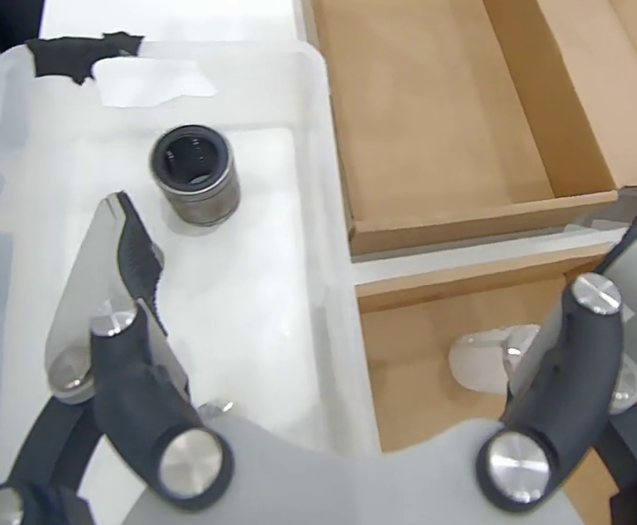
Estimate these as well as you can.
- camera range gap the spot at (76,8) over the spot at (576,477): 6 cm
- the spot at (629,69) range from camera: 39 cm
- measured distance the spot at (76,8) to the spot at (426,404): 44 cm
